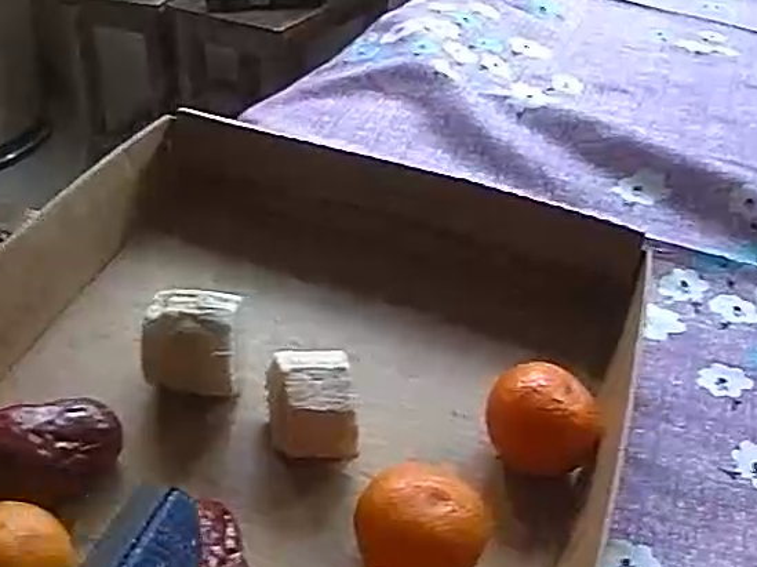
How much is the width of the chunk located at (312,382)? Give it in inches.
approximately 1.0 inches
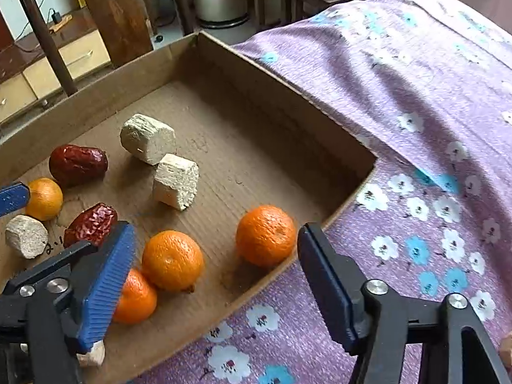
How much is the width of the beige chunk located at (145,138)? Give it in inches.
approximately 1.2 inches
